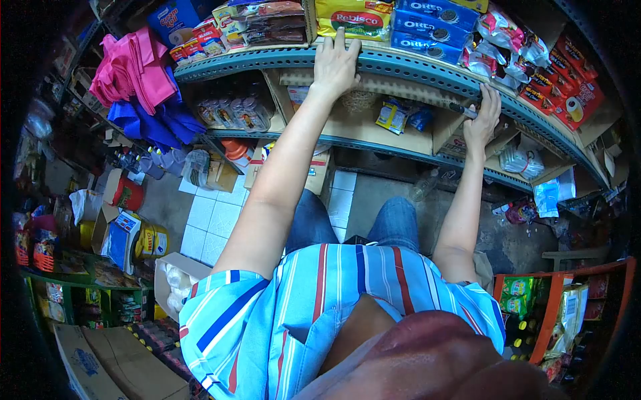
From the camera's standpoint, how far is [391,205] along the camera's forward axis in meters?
0.711

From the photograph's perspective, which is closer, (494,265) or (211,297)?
(211,297)

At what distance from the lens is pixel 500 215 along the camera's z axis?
0.962 metres

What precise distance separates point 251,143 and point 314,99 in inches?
24.55

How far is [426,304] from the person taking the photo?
0.209 metres

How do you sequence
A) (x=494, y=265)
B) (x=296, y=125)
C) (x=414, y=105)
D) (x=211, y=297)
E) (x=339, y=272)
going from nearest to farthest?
(x=211, y=297), (x=339, y=272), (x=296, y=125), (x=414, y=105), (x=494, y=265)

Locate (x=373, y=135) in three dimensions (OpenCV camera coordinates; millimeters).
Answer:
(150, -238, 643)

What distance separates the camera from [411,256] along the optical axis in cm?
28.4

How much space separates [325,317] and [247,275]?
0.114 meters

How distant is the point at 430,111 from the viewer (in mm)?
584

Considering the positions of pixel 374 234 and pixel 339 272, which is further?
pixel 374 234

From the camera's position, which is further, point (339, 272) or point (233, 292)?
point (339, 272)

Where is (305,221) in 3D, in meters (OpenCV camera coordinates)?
(-0.070, 0.047, 0.629)

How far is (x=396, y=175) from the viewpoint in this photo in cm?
106.3

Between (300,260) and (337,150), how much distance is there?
834 millimetres

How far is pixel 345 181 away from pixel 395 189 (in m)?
0.272

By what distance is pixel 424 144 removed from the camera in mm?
616

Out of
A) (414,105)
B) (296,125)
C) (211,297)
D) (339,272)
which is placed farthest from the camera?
(414,105)

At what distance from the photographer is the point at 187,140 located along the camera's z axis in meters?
0.546

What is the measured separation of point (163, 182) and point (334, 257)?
154.6 centimetres

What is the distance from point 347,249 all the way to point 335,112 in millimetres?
540

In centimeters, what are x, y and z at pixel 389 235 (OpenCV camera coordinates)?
(18.7, 8.8, 60.5)

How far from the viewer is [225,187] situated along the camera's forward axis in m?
1.054
